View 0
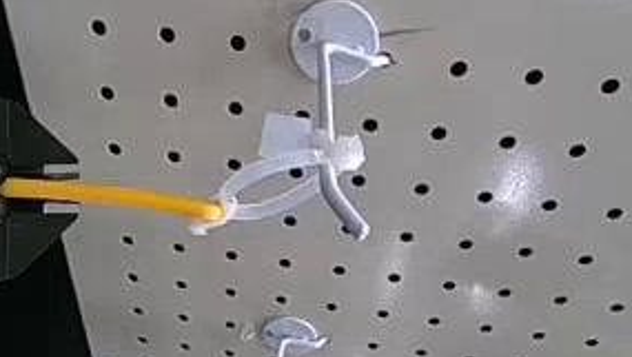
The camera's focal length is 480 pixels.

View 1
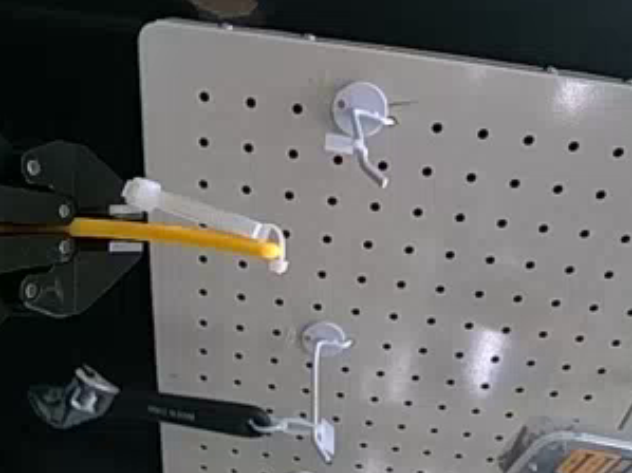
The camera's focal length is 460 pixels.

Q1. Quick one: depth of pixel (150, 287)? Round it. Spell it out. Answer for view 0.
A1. twenty-seven centimetres

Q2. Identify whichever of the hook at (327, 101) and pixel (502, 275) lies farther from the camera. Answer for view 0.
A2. pixel (502, 275)

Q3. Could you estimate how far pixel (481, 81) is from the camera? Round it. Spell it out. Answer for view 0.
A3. twenty centimetres

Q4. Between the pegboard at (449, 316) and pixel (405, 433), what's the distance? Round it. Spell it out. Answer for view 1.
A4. thirteen centimetres

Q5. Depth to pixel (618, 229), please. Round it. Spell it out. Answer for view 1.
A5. thirty centimetres

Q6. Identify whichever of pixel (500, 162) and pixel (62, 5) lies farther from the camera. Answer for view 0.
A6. pixel (500, 162)

